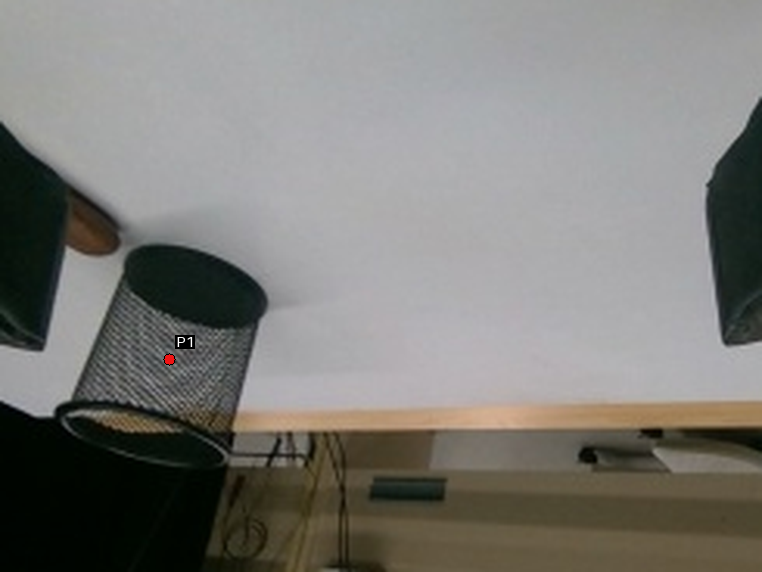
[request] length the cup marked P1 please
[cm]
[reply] Around 12.4 centimeters long.
